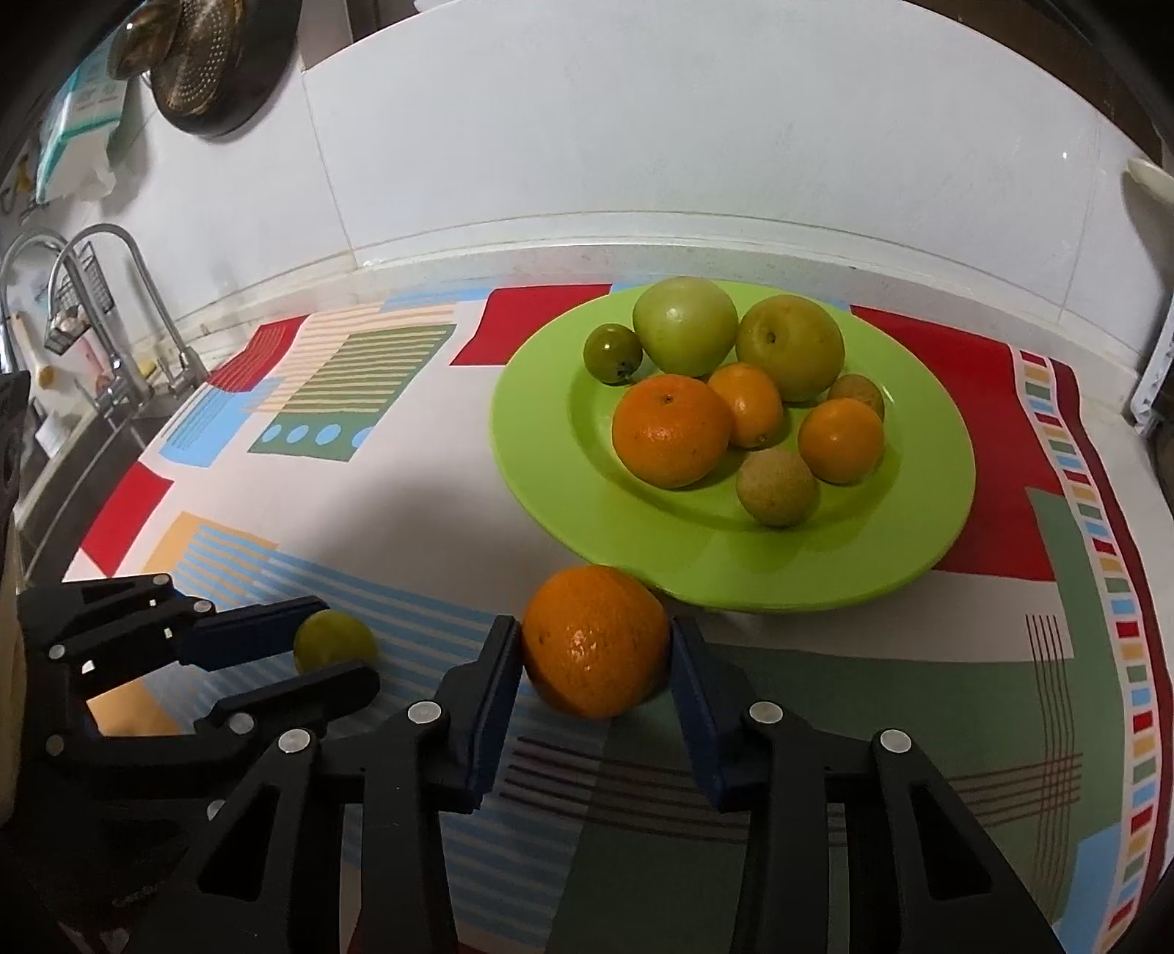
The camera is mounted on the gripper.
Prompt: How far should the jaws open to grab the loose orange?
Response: roughly 36mm

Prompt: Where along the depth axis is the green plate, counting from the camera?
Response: roughly 133mm

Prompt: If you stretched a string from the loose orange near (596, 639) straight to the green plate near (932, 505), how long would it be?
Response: roughly 133mm

